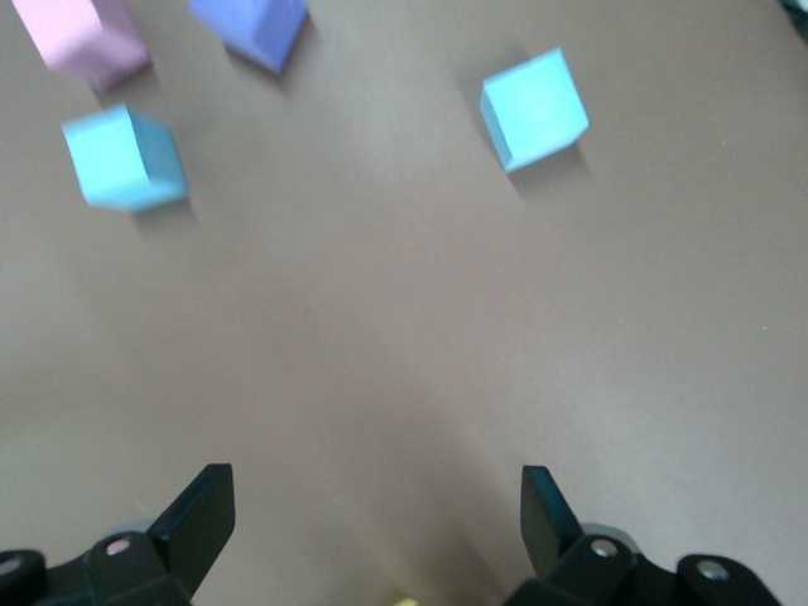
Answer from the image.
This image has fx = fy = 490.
Tell me, which is farther from the gripper's fingertips: the purple cube at (256, 28) or the purple block at (89, 38)?
(A) the purple block (B) the purple cube
Answer: (A) the purple block
With the light blue block at (121, 150) as the reference, is the purple cube at (256, 28) down or up on screen?
(A) down (B) up
Answer: (B) up
Horizontally, is the gripper on the left of the light blue block at (121, 150)?
(A) No (B) Yes
Answer: (A) No
